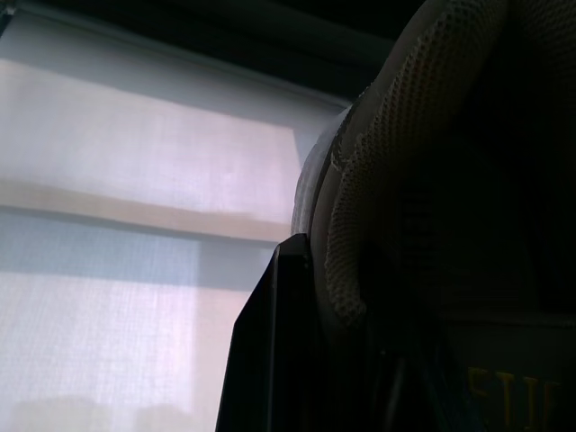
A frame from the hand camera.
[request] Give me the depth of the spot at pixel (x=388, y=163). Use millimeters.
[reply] About 66 mm
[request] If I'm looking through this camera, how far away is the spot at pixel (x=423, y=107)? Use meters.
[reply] About 0.063 m
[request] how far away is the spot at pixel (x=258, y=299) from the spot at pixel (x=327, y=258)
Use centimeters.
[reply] About 1.5 cm
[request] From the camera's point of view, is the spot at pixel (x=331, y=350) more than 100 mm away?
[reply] No
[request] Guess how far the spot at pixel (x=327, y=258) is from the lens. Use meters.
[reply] About 0.069 m
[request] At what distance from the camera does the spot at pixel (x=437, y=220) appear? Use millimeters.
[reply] About 114 mm
